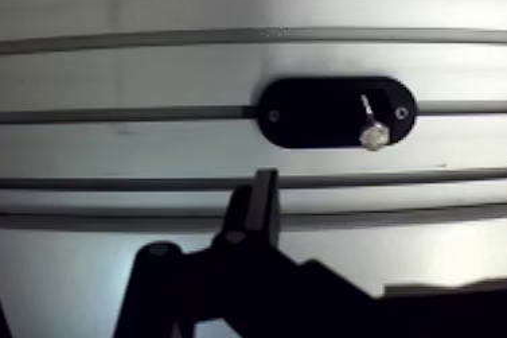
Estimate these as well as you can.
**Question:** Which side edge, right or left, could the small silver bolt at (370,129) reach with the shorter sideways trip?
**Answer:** right

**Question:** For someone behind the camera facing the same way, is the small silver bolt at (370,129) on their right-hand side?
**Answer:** yes

